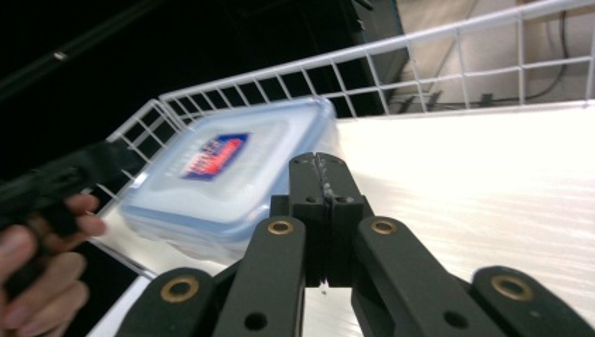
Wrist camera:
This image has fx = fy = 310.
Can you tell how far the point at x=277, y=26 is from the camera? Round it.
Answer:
138 centimeters.
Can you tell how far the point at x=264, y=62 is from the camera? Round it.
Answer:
147 centimeters.
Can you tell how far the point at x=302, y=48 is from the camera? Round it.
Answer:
145 centimeters.
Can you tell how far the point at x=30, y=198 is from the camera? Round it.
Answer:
17 centimeters.
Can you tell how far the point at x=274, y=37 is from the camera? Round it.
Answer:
141 centimeters.
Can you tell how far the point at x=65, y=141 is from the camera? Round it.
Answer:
98 centimeters.
